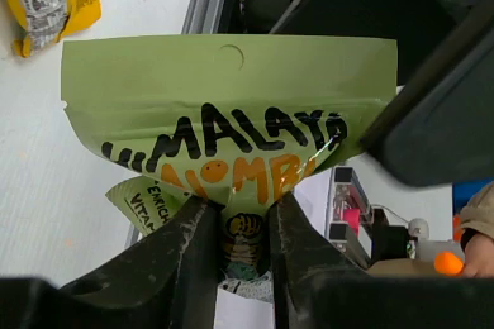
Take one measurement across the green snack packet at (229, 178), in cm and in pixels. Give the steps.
True size ≈ 6.5 cm
Edge pixels: (229, 36), (229, 276)
Size in the image = 276 - 36 = 240 px
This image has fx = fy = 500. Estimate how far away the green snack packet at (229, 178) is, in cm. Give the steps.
Depth = focal length × true size / size in the image = 500 × 6.5 / 240 = 13.5 cm
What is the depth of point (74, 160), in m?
0.288
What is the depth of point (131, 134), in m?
0.127
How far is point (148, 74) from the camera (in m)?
0.125
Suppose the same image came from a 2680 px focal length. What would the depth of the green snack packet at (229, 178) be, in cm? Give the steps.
Depth = focal length × true size / size in the image = 2680 × 6.5 / 240 = 72.6 cm
